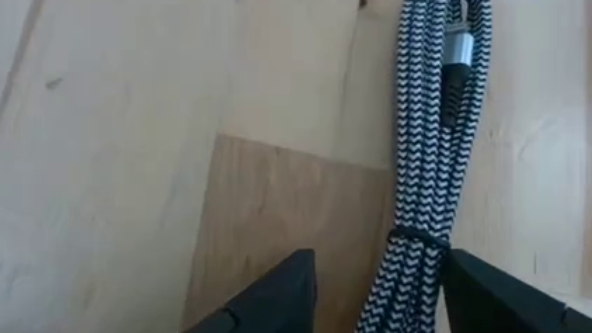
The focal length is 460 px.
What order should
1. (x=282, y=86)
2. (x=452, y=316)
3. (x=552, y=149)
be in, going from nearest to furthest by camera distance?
(x=452, y=316) < (x=282, y=86) < (x=552, y=149)

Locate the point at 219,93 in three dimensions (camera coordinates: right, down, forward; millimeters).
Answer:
(-18, -17, 111)

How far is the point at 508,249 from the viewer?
126 millimetres

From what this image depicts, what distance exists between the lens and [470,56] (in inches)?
4.80

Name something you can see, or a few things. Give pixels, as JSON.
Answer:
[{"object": "black-and-white braided USB cable", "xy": [438, 106]}]

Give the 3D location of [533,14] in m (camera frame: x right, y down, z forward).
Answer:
(0.081, -0.052, 0.150)

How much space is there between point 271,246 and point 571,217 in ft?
0.320

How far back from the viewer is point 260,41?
0.117m

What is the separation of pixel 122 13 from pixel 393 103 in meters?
0.070

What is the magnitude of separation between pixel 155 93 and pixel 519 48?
113 mm

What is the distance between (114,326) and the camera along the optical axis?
9.3cm

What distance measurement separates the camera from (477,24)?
127 millimetres

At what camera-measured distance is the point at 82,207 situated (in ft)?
0.318

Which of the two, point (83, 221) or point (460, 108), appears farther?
point (460, 108)

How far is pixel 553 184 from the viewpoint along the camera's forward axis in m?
0.136

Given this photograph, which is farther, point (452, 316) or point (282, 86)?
point (282, 86)

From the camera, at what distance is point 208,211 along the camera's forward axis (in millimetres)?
104
